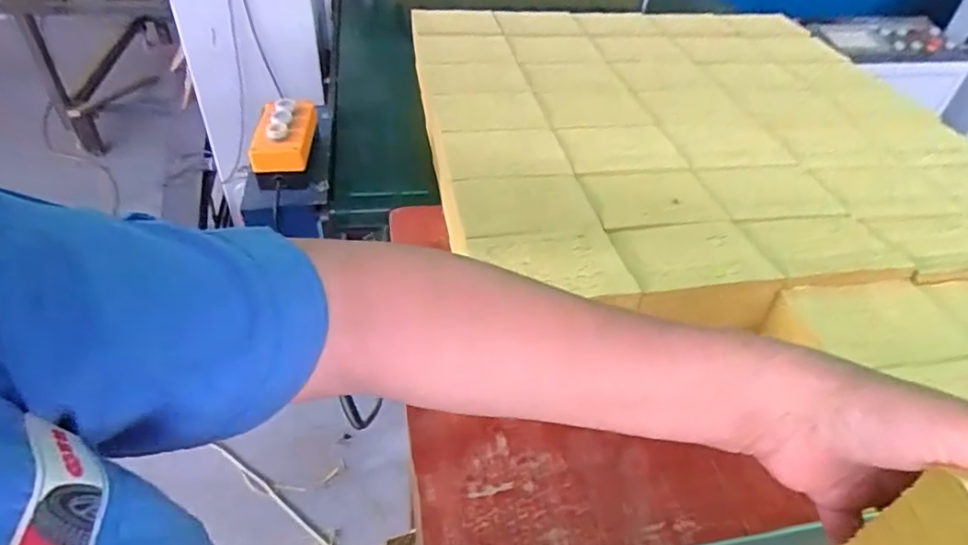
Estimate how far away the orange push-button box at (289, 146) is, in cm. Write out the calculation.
Edge pixels: (273, 102), (273, 173)
True size ≈ 10.2 cm
Apparent size = 173 - 102 = 71 px
Focal length ≈ 590 px
Depth = focal length · true size / apparent size = 590 · 10.2 / 71 = 84.8 cm
